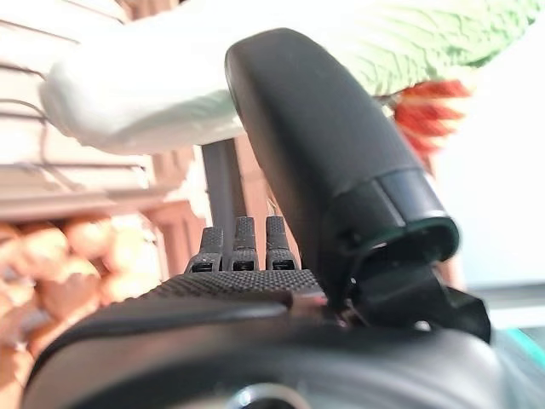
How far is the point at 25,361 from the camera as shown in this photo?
0.301m

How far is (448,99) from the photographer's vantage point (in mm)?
385

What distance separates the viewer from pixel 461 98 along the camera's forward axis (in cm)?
38.4

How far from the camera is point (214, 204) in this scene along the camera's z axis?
0.434 meters

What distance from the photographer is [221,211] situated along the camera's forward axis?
430 millimetres

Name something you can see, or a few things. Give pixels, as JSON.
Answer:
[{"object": "white stem", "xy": [145, 94]}]

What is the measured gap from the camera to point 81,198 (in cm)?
30.5

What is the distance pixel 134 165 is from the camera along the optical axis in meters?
0.455

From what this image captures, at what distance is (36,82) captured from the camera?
0.393 m
